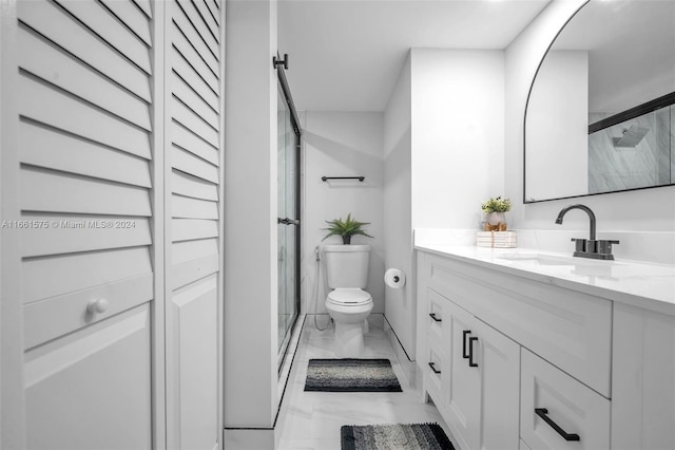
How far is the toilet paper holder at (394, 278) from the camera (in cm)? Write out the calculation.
Edges: (383, 278), (405, 278)
Real span ≈ 15.7 cm
Apparent span = 405 - 383 = 22 px
Focal length ≈ 310 px
Depth = focal length * real span / apparent span = 310 * 15.7 / 22 = 221.2 cm
